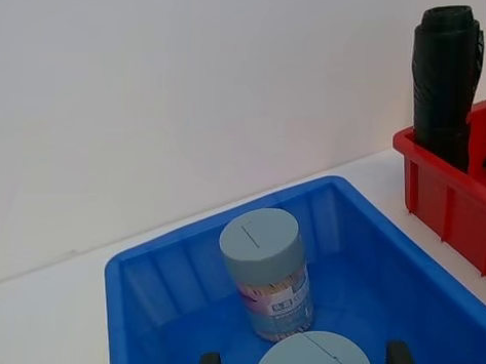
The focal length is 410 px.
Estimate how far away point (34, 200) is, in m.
0.350
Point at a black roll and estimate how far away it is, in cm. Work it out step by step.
Position in the image: (448, 47)
Opposite edges: (414, 84), (475, 89)
Apparent size = sqrt((475 - 414)**2 + (89 - 84)**2) = 61 px
Real size ~ 4.2 cm
Depth = focal length * real size / apparent size = 410 * 4.2 / 61 = 28.2 cm
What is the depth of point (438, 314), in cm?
21.9
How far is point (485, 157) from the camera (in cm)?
37.0
